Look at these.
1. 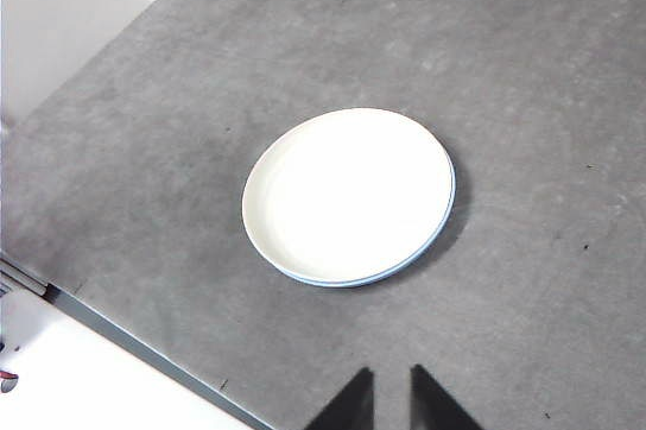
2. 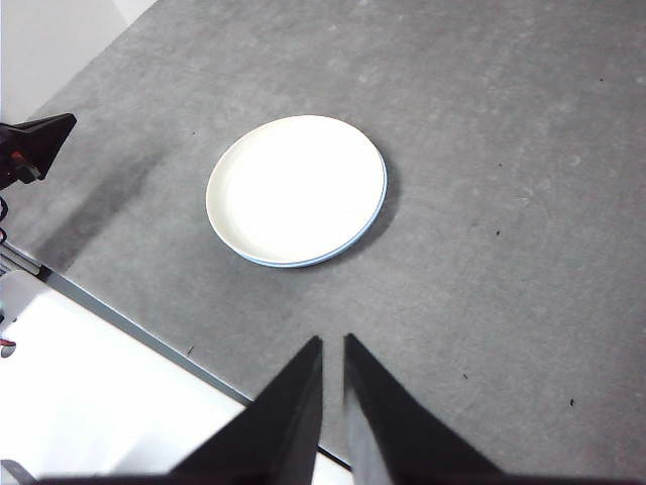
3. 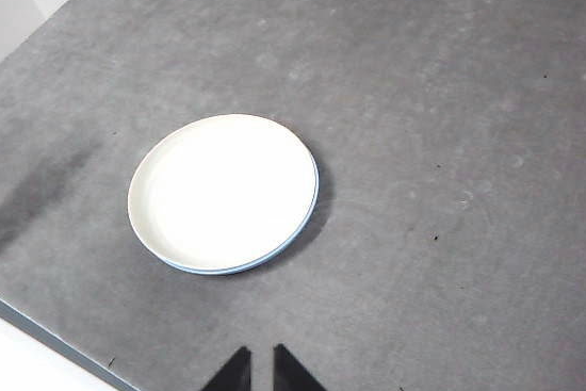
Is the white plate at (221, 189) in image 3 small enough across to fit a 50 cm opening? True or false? true
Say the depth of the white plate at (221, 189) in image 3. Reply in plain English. 53.6 cm, roughly.
